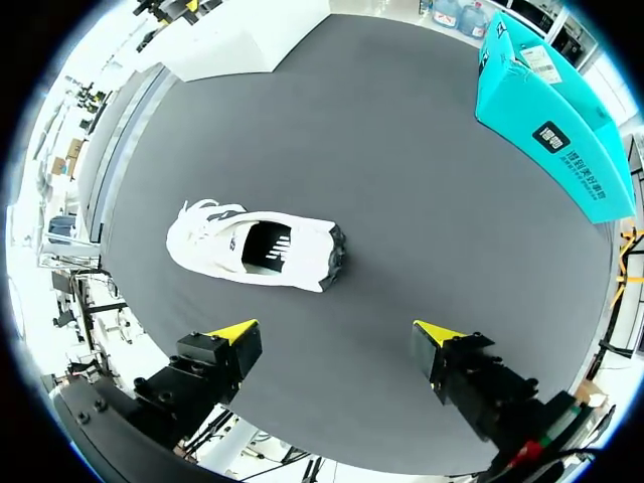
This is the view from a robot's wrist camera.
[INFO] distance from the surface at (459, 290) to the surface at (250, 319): 0.311 m
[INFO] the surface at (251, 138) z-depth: 0.309 m
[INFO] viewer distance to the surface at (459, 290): 0.254 m
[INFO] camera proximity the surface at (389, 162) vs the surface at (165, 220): the surface at (389, 162)
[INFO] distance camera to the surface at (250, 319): 0.294 m
